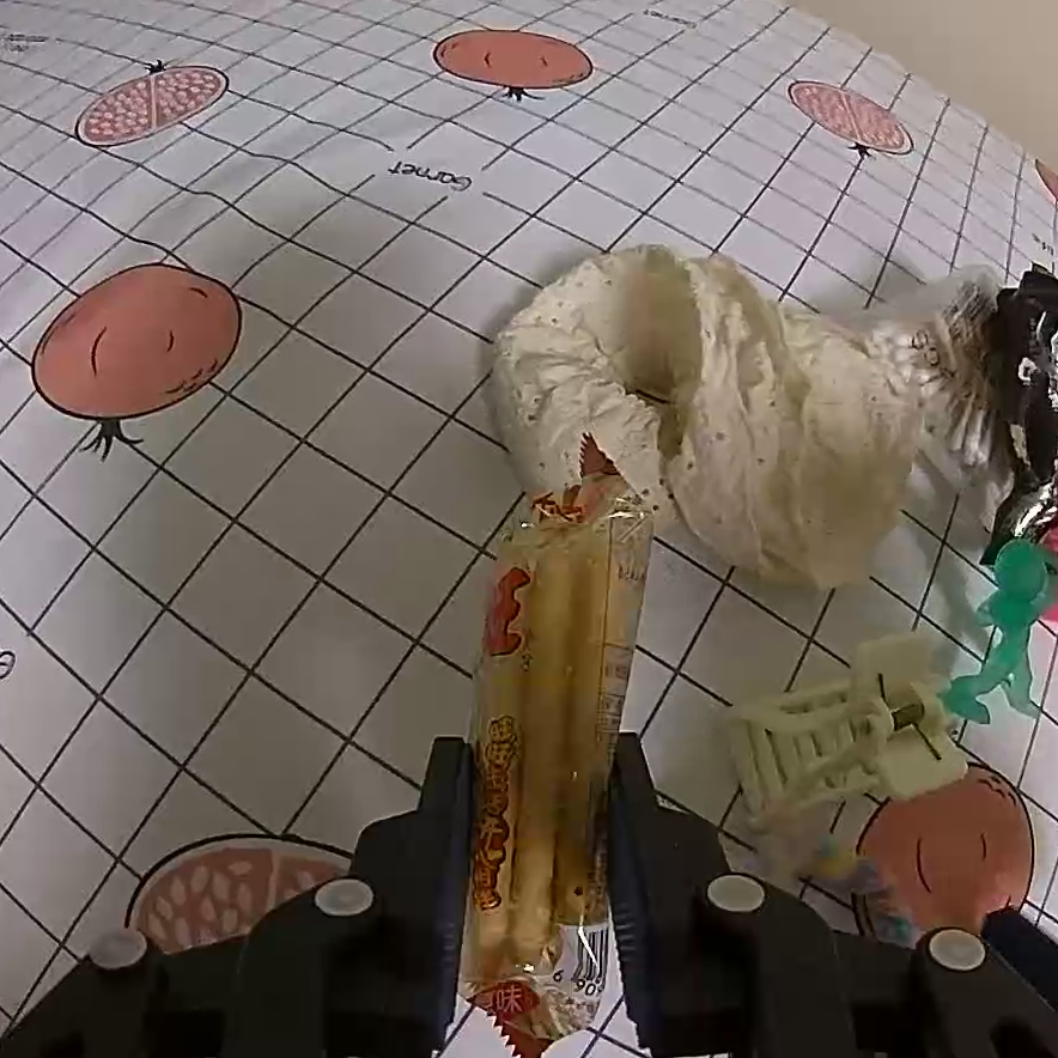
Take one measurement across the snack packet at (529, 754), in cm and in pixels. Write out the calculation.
True span: about 2.1 cm
Endpoints: (474, 749), (609, 763)
Span in pixels = sqrt((609 - 474)^2 + (763 - 749)^2) = 136 px
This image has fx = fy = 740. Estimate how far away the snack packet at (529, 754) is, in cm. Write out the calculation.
Depth = focal length * true span / span in pixels = 740 * 2.1 / 136 = 11.4 cm
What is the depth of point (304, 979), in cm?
6.4
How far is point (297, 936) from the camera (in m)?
0.070
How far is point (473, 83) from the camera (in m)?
0.267
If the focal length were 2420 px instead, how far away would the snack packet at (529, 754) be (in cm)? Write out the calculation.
Depth = focal length * true span / span in pixels = 2420 * 2.1 / 136 = 37.4 cm
